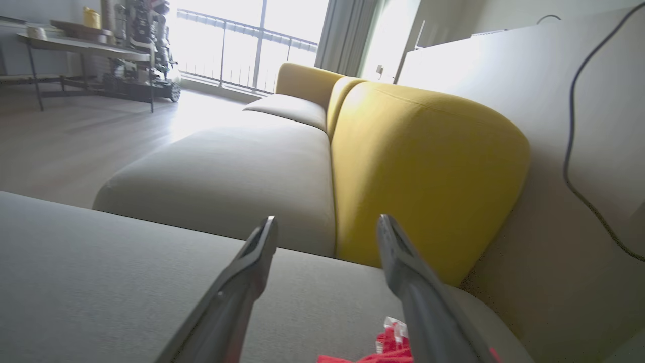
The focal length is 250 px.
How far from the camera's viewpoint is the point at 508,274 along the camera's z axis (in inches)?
18.21

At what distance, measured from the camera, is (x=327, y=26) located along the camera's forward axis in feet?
9.970

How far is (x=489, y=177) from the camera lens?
17.29 inches

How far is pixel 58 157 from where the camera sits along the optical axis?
120.1 centimetres

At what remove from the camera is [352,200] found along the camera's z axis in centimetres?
56.4

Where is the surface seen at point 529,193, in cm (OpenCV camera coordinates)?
(39.3, 2.4, 46.0)

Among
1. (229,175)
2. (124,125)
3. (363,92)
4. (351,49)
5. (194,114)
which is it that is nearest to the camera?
(229,175)

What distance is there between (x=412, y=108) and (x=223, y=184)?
455mm

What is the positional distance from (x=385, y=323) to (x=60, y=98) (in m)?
2.860

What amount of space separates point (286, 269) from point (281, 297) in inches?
2.22

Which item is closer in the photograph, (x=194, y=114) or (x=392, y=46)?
(x=392, y=46)

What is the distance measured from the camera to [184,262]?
1.141 ft

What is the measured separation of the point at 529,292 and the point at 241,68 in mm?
3645

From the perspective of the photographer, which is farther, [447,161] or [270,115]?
[270,115]

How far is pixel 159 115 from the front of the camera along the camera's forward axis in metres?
2.046

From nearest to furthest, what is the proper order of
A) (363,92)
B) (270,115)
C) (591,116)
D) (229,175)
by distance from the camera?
1. (591,116)
2. (229,175)
3. (363,92)
4. (270,115)

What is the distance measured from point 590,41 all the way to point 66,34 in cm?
325.1

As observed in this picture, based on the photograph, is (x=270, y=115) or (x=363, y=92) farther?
(x=270, y=115)

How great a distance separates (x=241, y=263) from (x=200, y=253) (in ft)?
1.114

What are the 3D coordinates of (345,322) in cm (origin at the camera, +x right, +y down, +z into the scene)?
(3.1, 18.4, 32.2)

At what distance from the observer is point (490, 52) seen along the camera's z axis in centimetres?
72.4

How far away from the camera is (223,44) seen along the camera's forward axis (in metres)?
3.200

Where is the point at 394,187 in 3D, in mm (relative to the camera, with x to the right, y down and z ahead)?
(141, 14, 482)
